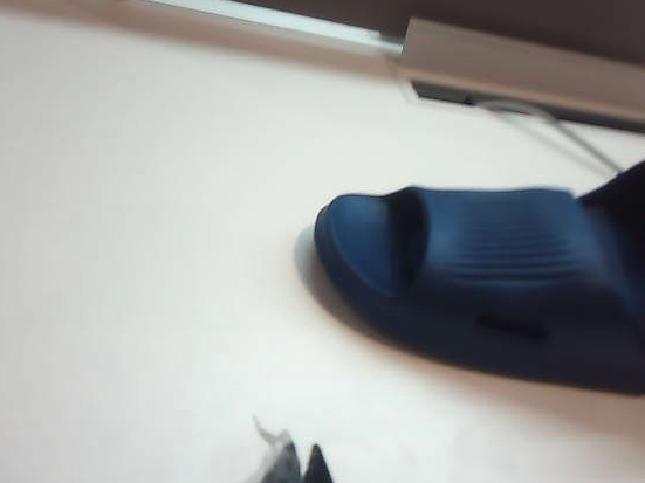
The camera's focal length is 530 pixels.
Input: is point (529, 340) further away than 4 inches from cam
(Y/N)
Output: Y
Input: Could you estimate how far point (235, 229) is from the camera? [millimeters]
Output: The distance from the camera to point (235, 229) is 328 millimeters.
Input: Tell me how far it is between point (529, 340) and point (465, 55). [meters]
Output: The distance of point (529, 340) from point (465, 55) is about 0.474 meters.
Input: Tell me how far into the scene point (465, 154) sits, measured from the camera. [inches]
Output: The estimated depth of point (465, 154) from the camera is 19.1 inches.
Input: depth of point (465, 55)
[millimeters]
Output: In this image, the depth of point (465, 55) is roughly 642 millimeters.
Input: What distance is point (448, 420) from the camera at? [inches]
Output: From the lens, point (448, 420) is about 9.7 inches away.
